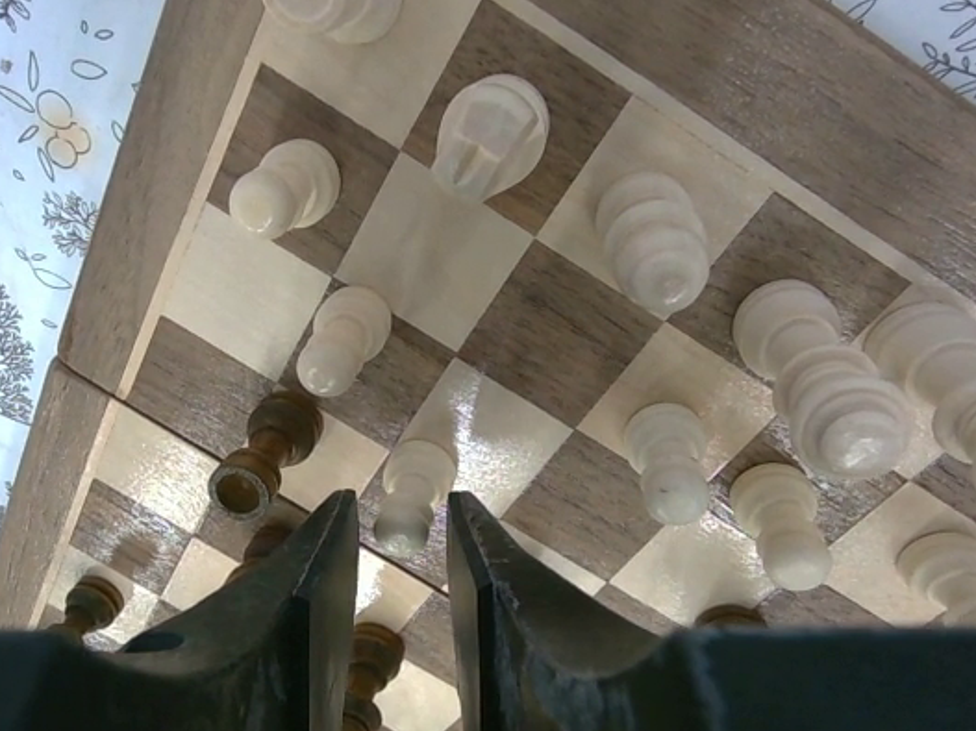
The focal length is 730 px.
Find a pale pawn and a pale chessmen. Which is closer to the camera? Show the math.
Pale pawn: pixel (775, 500), depth ≈ 14.5 cm
Pale chessmen: pixel (849, 421), depth ≈ 9.7 cm
Compare the depths: 9.7 < 14.5
Closer to the camera: pale chessmen
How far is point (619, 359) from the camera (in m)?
0.148
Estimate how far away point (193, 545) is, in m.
0.199
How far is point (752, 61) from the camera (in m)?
0.119
